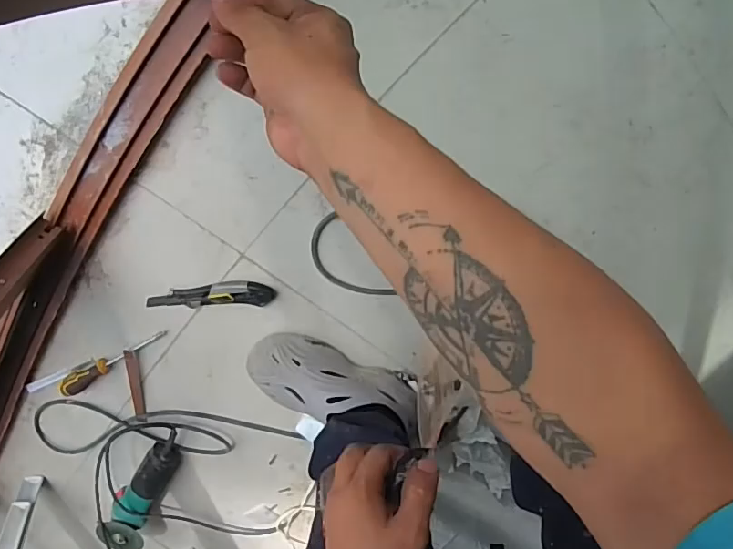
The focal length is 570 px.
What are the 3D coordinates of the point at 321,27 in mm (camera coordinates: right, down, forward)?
(-22, -134, 282)

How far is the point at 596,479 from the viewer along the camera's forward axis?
20.7cm

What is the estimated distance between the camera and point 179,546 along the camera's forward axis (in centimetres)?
105.3

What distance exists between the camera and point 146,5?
0.554 metres

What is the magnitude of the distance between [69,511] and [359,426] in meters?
0.779

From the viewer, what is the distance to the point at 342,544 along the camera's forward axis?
362 mm

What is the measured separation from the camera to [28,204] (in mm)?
660

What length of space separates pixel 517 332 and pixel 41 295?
0.697 meters

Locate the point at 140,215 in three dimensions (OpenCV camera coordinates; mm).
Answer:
(-289, -82, 684)

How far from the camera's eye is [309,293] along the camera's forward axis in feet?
2.456

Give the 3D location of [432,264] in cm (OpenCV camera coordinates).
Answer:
(2.9, -0.5, 24.4)

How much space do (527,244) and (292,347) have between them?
0.564m

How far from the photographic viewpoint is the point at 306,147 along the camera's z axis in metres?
0.283

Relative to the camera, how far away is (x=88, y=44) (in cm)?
56.7

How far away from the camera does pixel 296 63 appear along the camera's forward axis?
272 mm
